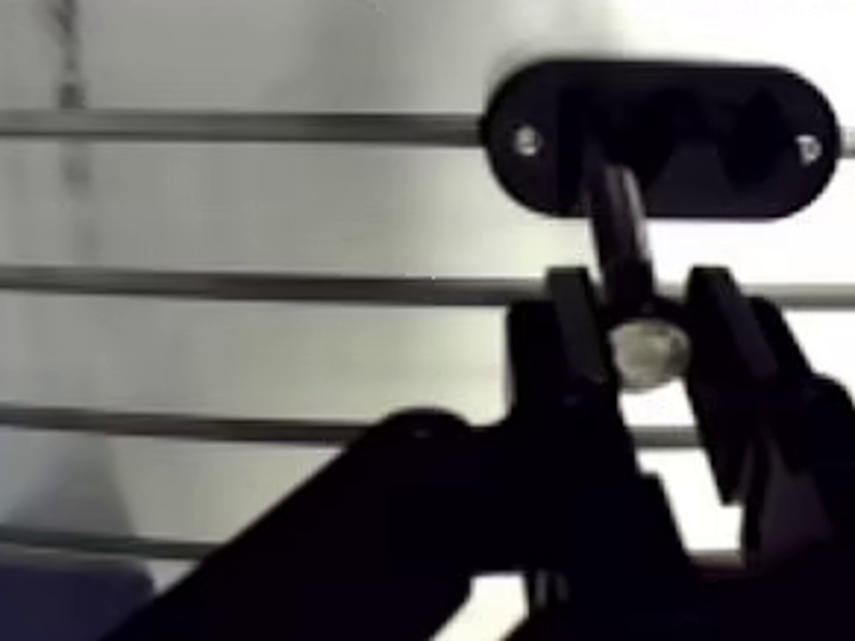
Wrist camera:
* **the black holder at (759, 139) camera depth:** 310 mm
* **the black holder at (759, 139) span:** 105 mm
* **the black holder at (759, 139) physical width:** 43 mm
